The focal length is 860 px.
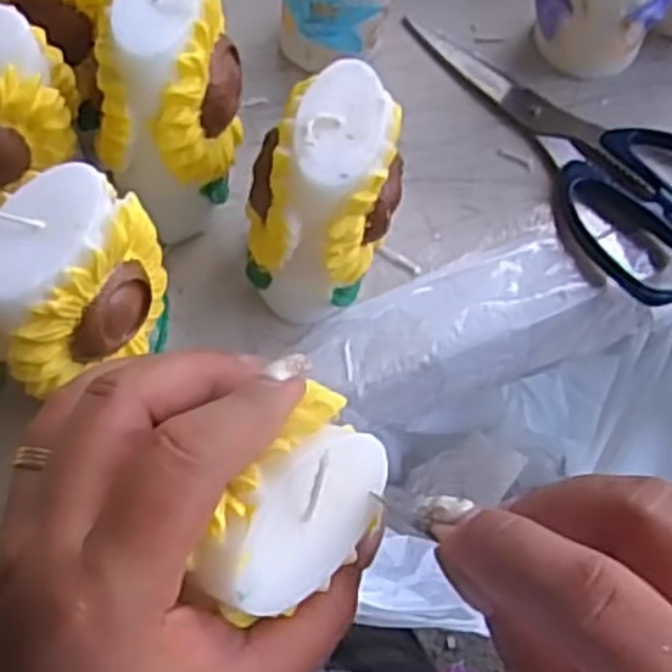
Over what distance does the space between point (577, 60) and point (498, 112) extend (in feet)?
0.135

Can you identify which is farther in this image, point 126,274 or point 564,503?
point 126,274

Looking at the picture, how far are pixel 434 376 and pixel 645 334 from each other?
11.6cm

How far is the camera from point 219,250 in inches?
14.62

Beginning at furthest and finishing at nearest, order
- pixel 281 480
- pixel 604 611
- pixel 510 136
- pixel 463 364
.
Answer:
pixel 510 136 → pixel 463 364 → pixel 281 480 → pixel 604 611

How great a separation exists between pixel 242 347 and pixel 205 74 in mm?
108

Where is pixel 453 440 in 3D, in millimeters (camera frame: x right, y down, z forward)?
(77, 71, 582)

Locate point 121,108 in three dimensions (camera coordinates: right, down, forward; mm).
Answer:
(-77, -81, 306)

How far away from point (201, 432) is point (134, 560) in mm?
30

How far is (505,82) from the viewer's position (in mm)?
421

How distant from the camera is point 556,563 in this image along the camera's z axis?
0.578 ft

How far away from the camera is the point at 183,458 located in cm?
17.6

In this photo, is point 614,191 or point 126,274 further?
point 614,191

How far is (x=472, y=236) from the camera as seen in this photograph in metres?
0.386

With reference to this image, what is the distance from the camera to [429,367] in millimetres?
363

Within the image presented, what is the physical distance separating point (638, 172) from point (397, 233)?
107 millimetres

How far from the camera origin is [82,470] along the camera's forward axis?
18.7 centimetres

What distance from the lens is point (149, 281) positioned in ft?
0.962

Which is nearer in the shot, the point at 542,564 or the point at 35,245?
the point at 542,564

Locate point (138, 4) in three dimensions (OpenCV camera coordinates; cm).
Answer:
(-6.9, -11.3, 29.7)

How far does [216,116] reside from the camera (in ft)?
1.059

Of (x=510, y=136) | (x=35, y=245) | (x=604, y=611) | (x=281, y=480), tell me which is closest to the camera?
(x=604, y=611)

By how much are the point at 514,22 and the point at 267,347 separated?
0.698ft
